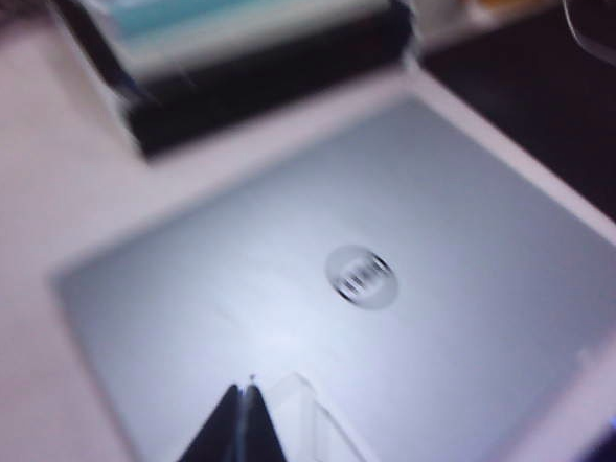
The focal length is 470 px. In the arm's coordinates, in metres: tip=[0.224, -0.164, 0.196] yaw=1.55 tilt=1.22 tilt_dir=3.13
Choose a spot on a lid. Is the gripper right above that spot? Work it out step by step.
Lid: at (418, 233)
Going straight down, the gripper lands: below the picture
Offset right in the picture ≈ 0.093 m
Offset up in the picture ≈ 0.165 m
Picture right, in the arm's axes = (cos(yaw), sin(yaw)) = (cos(1.55), sin(1.55)) = (0.021, 1.000)
Picture up, in the arm's axes = (-sin(yaw), cos(yaw)) = (-1.000, 0.021)
Move = offset right × picture right + offset up × picture up = 0.093 × (0.021, 1.000) + 0.165 × (-1.000, 0.021) = (-0.163, 0.096) m
Goal = tip + move = (0.224, -0.164) + (-0.163, 0.096) = (0.061, -0.068) m
Distance to move = √((-0.163)² + 0.096²) = 0.189 m
Lined up (within 0.02 m)? 0.189 ≥ 0.02, so no
